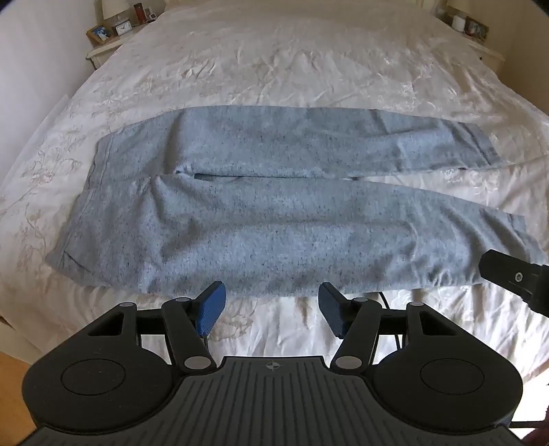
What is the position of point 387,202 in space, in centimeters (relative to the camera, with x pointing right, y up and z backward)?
(16.2, 4.1, -33.5)

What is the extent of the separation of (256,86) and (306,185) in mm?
294

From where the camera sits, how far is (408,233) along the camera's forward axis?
310 millimetres

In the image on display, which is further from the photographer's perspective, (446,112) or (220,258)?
(446,112)

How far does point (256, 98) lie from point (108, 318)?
49.4cm

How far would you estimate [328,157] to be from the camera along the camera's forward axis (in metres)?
0.375

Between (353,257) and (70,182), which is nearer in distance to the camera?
(353,257)

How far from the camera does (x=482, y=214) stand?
32.1 centimetres

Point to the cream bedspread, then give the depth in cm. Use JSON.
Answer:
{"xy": [274, 69], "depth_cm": 52.4}

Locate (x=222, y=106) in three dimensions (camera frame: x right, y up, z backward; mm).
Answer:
(-94, 240, -448)

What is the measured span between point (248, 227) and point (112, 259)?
0.195 metres

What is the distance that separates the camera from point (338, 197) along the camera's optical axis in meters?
0.344

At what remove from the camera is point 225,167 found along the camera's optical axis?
1.174 ft

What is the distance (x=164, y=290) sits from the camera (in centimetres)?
28.7

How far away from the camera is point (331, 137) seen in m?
0.396

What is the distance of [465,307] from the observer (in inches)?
10.29

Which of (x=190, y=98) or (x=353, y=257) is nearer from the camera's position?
(x=353, y=257)

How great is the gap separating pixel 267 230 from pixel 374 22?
1.048 m
